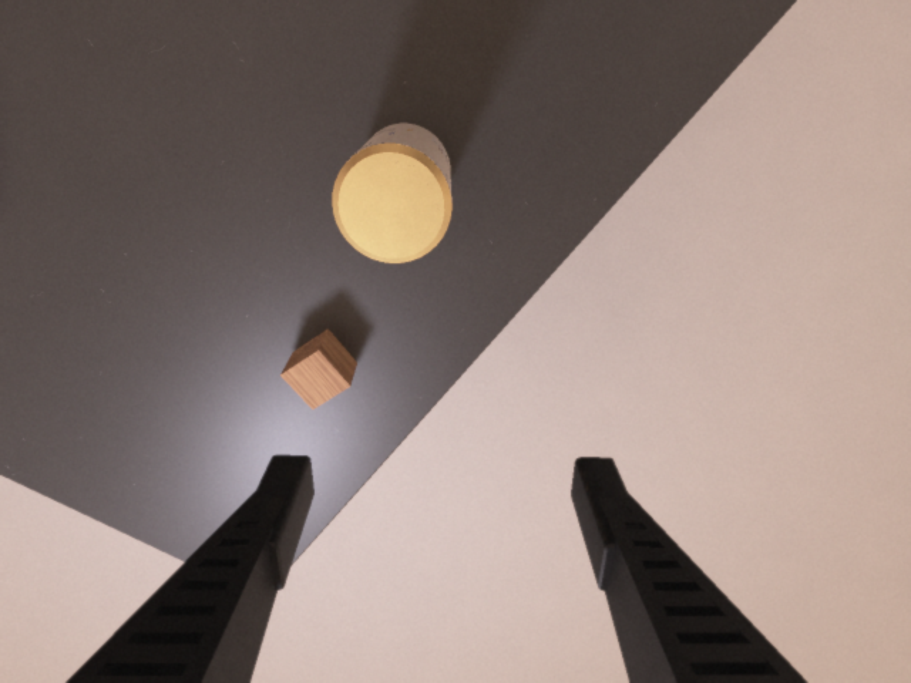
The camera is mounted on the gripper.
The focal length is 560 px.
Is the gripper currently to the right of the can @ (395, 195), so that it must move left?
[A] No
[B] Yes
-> [B] Yes
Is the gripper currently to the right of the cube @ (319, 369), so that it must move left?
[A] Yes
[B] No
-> [A] Yes
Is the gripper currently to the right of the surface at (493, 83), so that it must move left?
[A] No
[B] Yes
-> [A] No
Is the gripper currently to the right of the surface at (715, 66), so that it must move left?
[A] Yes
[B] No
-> [B] No
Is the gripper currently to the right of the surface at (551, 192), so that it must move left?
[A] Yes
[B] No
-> [B] No
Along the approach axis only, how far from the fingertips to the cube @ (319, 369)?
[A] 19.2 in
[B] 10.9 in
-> [B] 10.9 in
